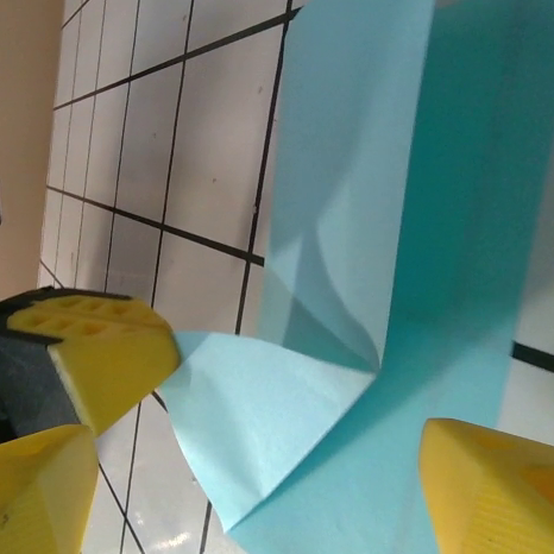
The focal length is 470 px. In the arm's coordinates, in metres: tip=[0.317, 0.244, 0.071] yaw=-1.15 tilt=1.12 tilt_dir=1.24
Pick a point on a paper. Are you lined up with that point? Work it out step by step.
Paper: pixel (344, 493)
Going straight down, the gripper lands at: (439, 423)
Offset right in the picture: about -0.039 m
Offset up in the picture: about -0.025 m
Picture right, in the arm's axes = (cos(yaw), sin(yaw)) = (cos(-1.15), sin(-1.15)) = (0.408, -0.913)
Picture up, in the arm's axes = (-sin(yaw), cos(yaw)) = (0.913, 0.408)
Move = offset right * picture right + offset up * picture up = -0.039 * (0.408, -0.913) + (-0.025) * (0.913, 0.408) = (-0.039, 0.025) m
New position = tip + move = (0.317, 0.244) + (-0.039, 0.025) = (0.278, 0.269) m
Distance to move = sqrt((-0.039)^2 + 0.025^2) = 0.046 m
Lined up (within 0.02 m)? 0.046 >= 0.02, so no
